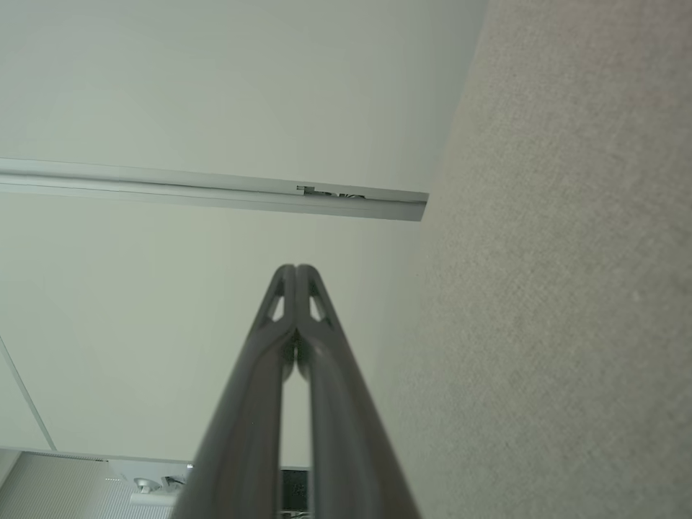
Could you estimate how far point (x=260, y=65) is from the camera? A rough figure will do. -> About 55cm.
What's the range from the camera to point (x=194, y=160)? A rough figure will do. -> Estimated at 63cm.
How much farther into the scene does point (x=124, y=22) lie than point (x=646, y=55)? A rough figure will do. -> 34cm.
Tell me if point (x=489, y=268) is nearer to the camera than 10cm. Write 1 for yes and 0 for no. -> 0
